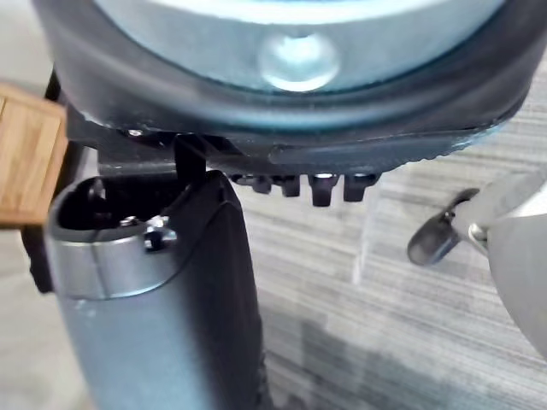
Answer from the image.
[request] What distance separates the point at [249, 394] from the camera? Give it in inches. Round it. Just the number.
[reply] 3
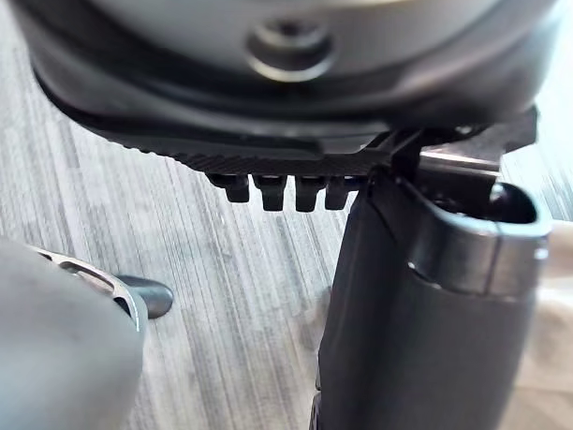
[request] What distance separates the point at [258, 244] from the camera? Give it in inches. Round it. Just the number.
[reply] 24
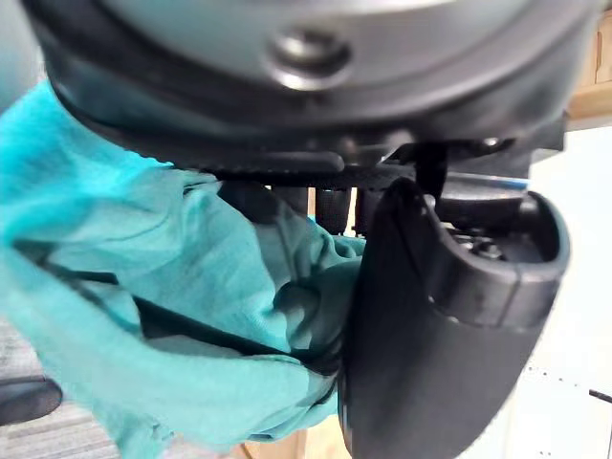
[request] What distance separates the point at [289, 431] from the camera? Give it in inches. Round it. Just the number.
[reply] 4
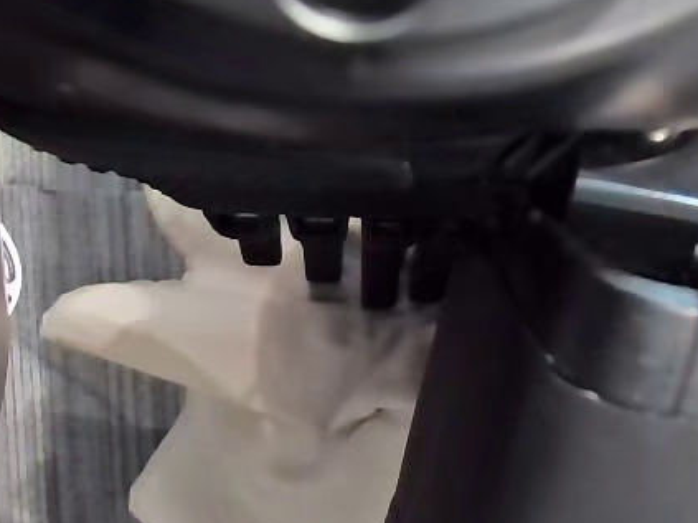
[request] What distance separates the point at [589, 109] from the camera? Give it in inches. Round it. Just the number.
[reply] 2
